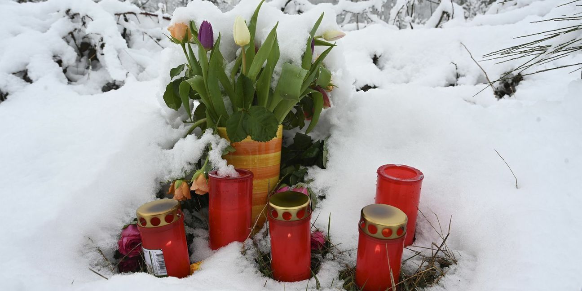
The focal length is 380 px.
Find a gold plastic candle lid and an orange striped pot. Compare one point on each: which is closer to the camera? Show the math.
Gold plastic candle lid: at (383, 222), depth ≈ 49.3 cm
Orange striped pot: at (258, 166), depth ≈ 66.8 cm
Depths: 49.3 < 66.8
Closer to the camera: gold plastic candle lid
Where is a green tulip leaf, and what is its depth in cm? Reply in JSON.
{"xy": [267, 76], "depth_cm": 62.6}
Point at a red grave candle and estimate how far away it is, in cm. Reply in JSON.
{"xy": [290, 236], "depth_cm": 53.4}
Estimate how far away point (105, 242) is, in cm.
59.3
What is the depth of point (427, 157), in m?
0.705
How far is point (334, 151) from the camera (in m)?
0.756
